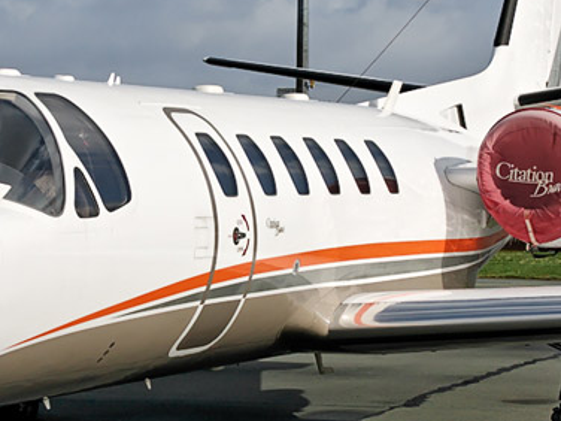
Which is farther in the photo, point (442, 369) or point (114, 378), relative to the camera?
point (442, 369)

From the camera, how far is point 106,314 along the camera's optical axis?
847 centimetres

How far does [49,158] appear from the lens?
819 cm

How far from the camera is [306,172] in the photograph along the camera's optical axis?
11134 millimetres

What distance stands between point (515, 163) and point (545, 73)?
526 cm

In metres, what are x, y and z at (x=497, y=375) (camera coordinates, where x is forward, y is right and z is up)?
(15.92, 2.26, -1.72)

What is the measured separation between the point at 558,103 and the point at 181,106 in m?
7.19

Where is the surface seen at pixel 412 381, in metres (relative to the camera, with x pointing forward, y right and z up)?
(15.48, 1.34, -1.74)

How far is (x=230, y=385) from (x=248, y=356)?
14.5 feet

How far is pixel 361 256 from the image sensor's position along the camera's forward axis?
1158 centimetres

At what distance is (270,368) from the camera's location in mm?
16547

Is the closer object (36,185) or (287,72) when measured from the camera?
(36,185)

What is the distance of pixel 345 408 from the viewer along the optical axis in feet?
44.0

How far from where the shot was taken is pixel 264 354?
1080cm

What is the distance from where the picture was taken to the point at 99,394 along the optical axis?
14347 millimetres

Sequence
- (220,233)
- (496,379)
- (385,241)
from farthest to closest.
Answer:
(496,379) → (385,241) → (220,233)

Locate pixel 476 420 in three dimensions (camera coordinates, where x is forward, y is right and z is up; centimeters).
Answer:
(1260, 162, -174)

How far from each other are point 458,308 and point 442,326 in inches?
12.7

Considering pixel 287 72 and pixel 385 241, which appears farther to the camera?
pixel 287 72

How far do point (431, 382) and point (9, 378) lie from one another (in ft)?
26.6

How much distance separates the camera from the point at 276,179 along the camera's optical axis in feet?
34.9

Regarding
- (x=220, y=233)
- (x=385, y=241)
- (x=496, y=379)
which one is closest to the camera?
(x=220, y=233)

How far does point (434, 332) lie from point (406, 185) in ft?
8.21
